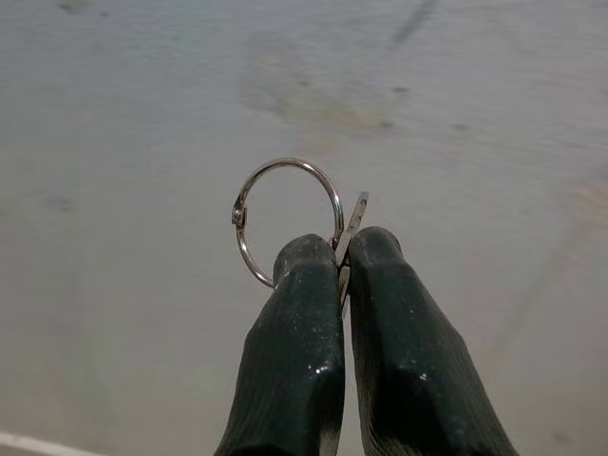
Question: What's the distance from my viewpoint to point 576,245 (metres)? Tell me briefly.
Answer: Depth: 0.300 meters.

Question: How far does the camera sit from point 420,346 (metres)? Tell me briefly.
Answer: The camera is 0.059 meters from point 420,346.

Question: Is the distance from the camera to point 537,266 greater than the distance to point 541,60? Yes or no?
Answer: Yes

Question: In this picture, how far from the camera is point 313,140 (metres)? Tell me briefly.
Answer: Estimated at 0.286 meters.

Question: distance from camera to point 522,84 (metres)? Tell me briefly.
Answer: Approximately 0.242 meters.

